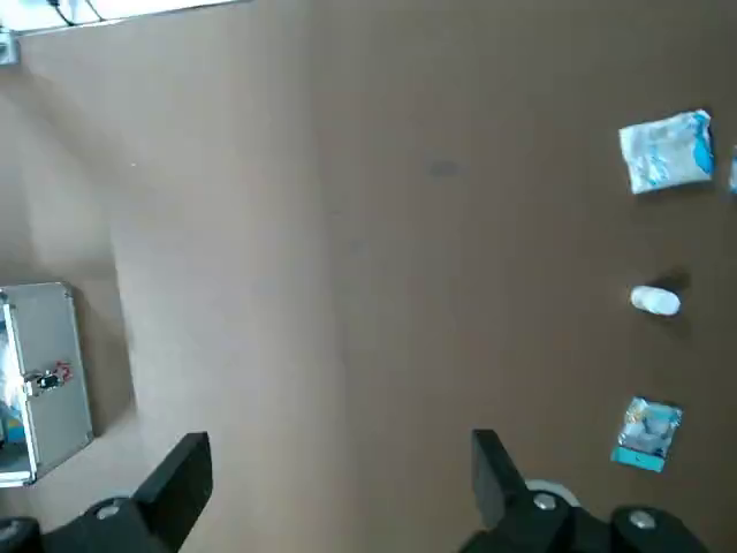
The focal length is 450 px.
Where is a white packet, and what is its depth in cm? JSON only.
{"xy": [666, 152], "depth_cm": 59.6}
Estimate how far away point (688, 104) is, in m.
0.60
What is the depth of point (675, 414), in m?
0.64
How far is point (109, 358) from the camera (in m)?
0.66
